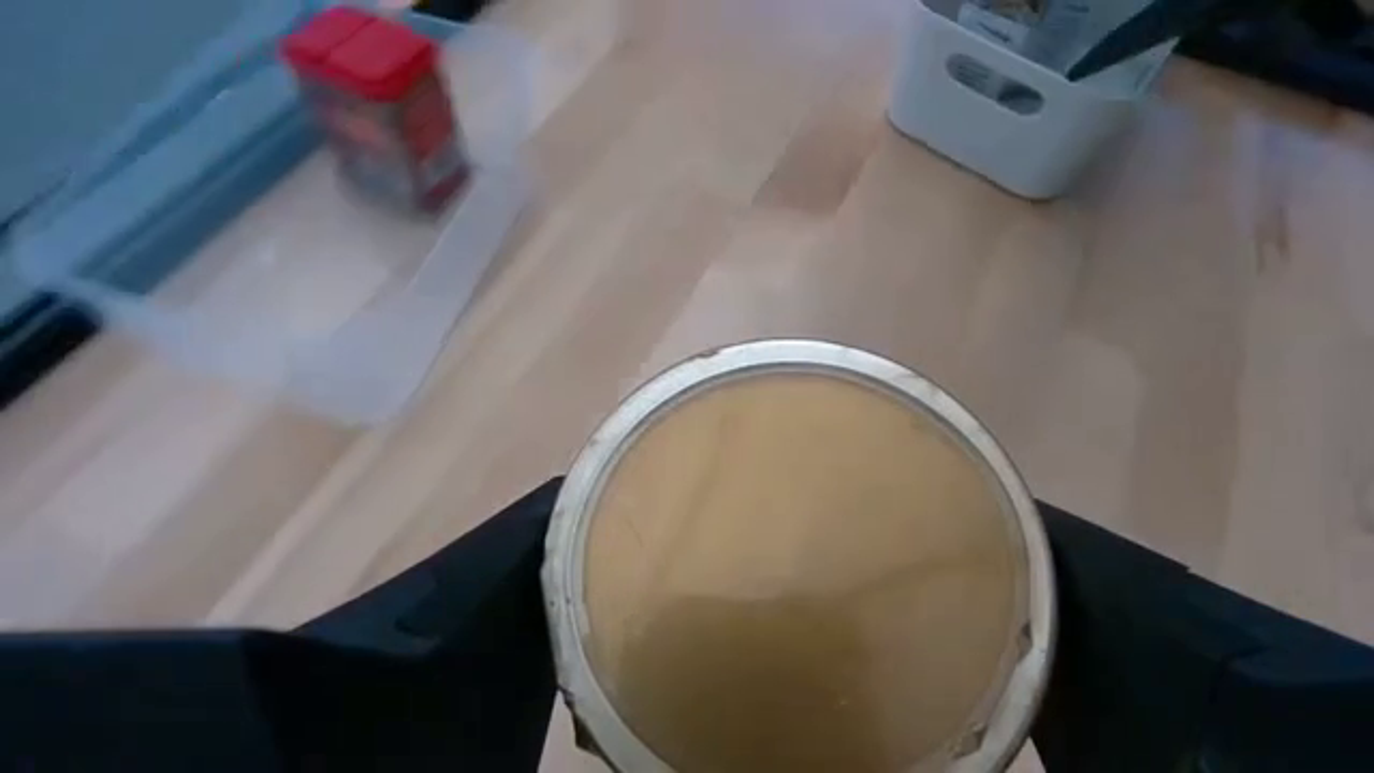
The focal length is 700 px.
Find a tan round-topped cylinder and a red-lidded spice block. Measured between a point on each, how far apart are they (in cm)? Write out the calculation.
Tan round-topped cylinder: pixel (799, 580), depth ≈ 8.3 cm
Red-lidded spice block: pixel (366, 63), depth ≈ 31.7 cm
Offset across the image ≈ 23.9 cm
Depth offset = 31.7 − 8.3 = 23.4 cm
Total distance = √(offset across the image² + depth offset²) = √(23.9² + 23.4²) = 33.4 cm
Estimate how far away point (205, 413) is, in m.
0.317
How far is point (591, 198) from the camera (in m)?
0.400
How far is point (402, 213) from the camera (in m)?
0.384
